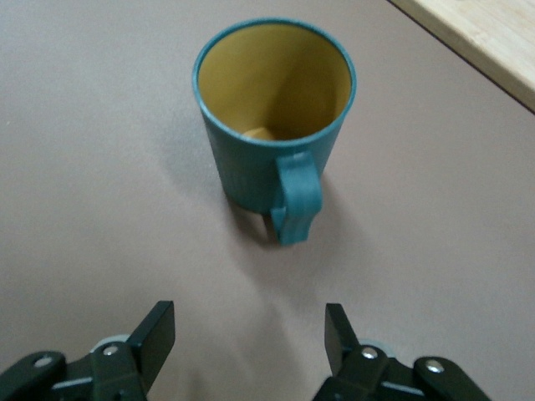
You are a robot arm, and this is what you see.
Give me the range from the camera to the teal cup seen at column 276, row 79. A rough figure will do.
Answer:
21 centimeters, roughly.
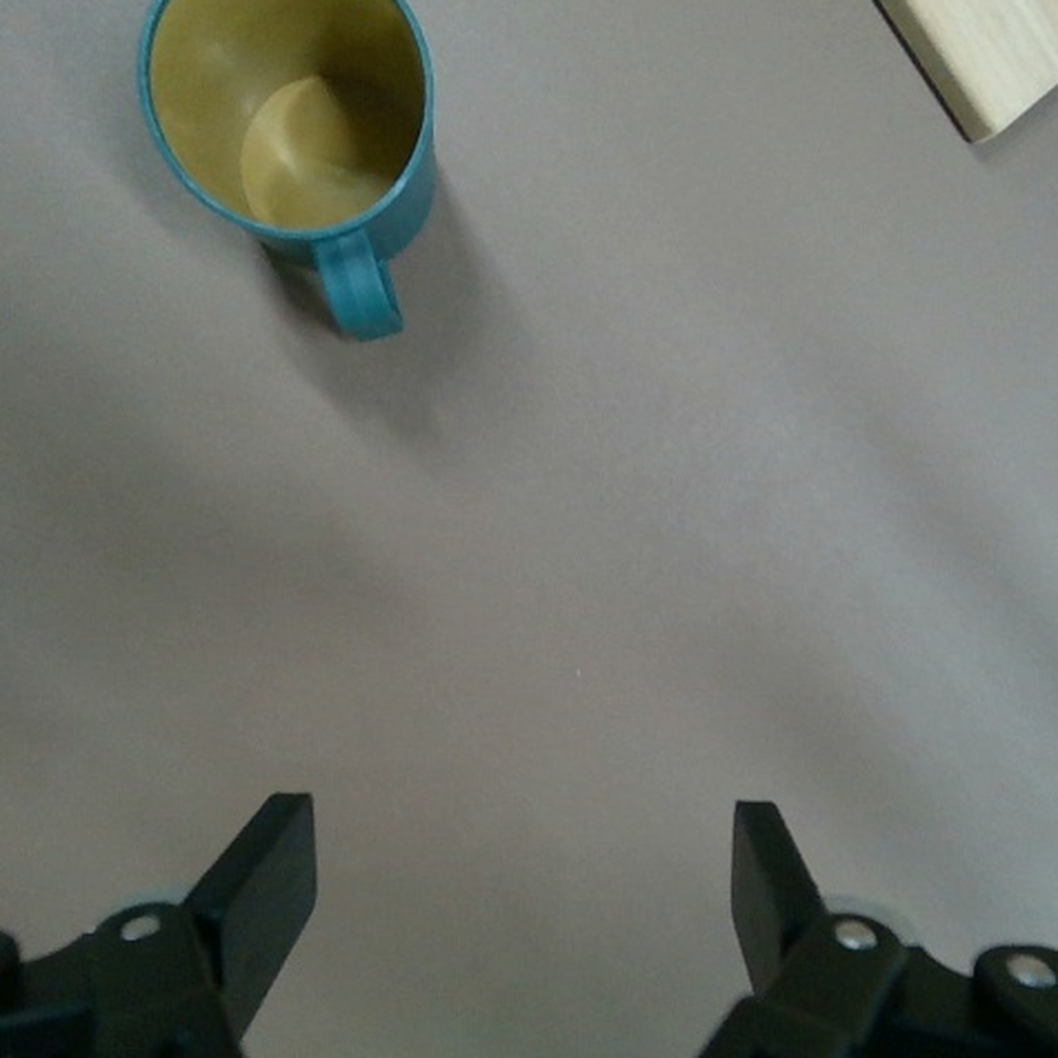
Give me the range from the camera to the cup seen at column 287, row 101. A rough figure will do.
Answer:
33 centimeters, roughly.
